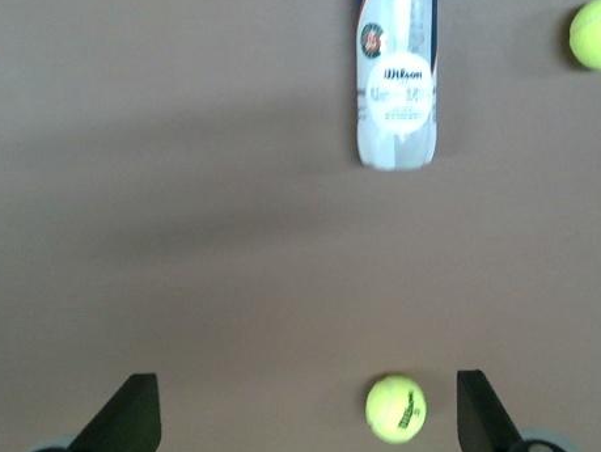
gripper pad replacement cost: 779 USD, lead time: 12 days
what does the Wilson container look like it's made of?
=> clear plastic
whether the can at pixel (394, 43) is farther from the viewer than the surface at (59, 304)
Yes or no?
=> no
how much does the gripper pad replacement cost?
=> 779 USD
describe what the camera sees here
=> Looking down past two dark gripper fingers at a plain brownish-grey surface with a clear Wilson-labelled container and two yellow-green tennis balls.
